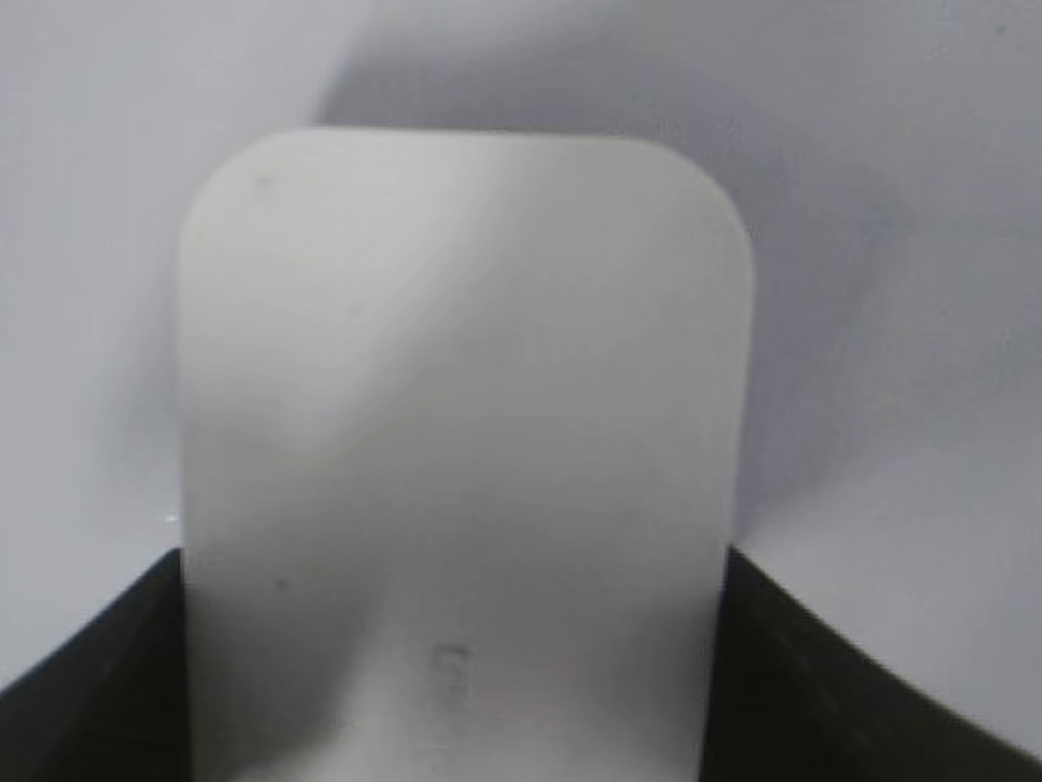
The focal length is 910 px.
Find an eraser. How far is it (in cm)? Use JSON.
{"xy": [459, 465], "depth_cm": 9.8}
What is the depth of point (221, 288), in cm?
9.7
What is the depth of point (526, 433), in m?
0.098
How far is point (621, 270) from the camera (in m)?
0.096
